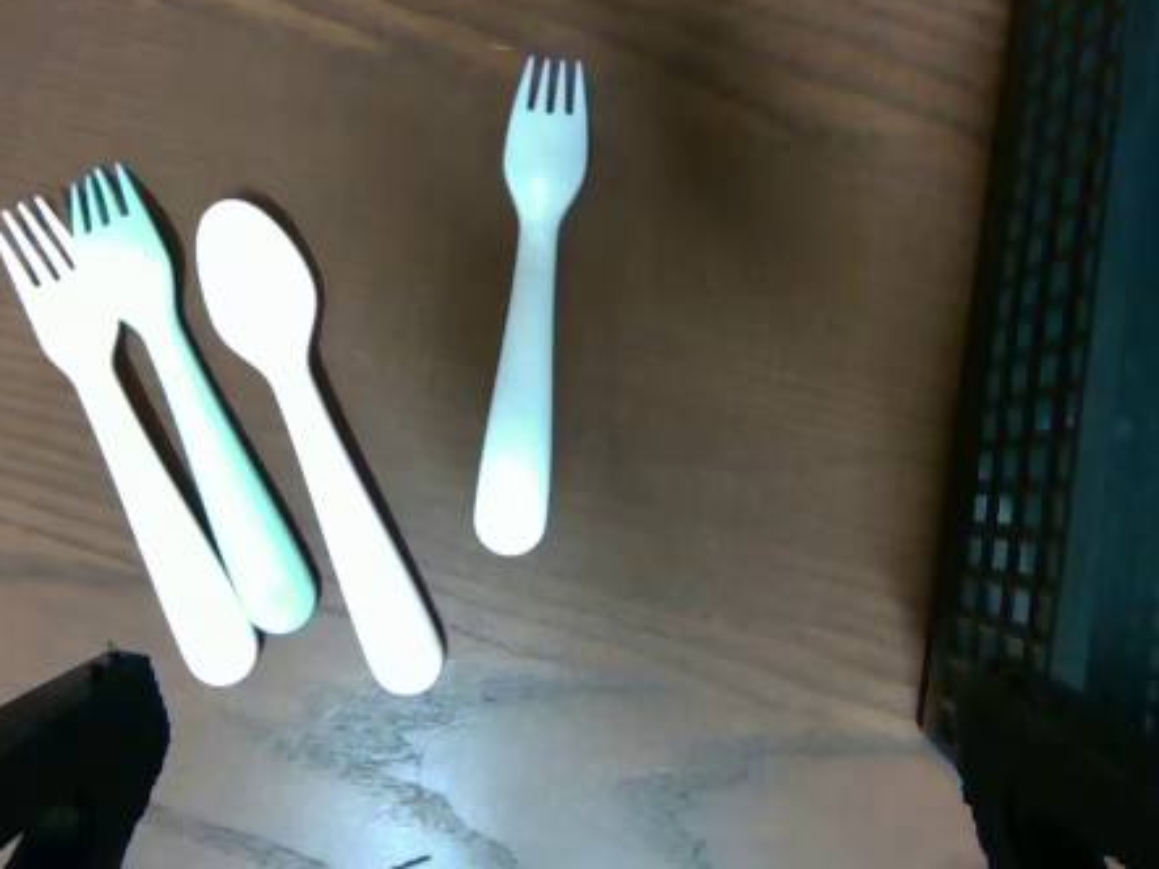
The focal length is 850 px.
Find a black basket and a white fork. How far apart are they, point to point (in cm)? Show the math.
Black basket: at (1157, 566), depth ≈ 26.2 cm
White fork: at (77, 328), depth ≈ 26.3 cm
Offset in the image plane ≈ 34.5 cm
Depth offset = 26.3 - 26.2 = 0.1 cm
Total distance = √(offset in the image plane² + depth offset²) = √(34.5² + 0.1²) = 34.5 cm
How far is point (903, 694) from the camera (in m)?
0.260
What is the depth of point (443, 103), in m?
0.279
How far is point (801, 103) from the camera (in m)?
0.280
